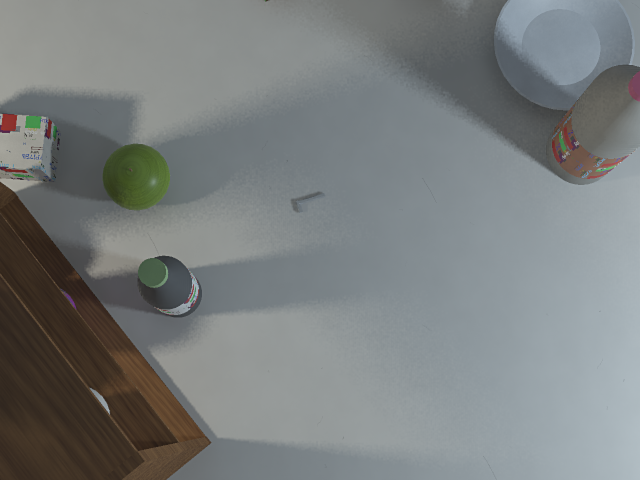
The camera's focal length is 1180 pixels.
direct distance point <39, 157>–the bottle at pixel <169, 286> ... 0.26 meters
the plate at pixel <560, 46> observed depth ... 1.52 meters
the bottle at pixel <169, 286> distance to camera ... 1.30 meters
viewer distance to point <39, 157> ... 1.42 meters
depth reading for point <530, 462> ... 1.45 meters
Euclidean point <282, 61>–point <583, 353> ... 0.53 meters
